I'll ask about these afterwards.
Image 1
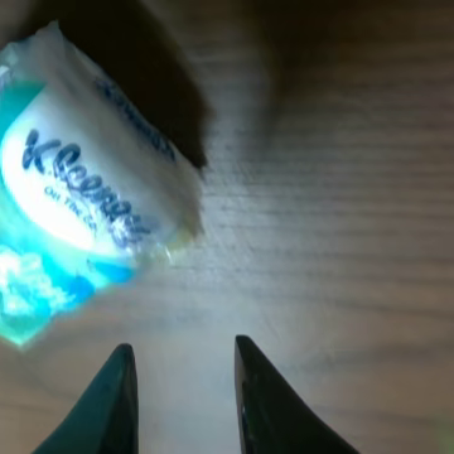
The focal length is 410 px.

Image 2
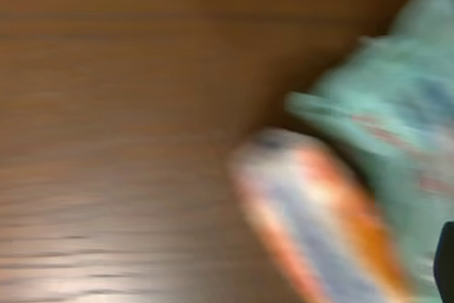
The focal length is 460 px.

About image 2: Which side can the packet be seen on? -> right
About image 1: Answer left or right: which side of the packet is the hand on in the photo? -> right
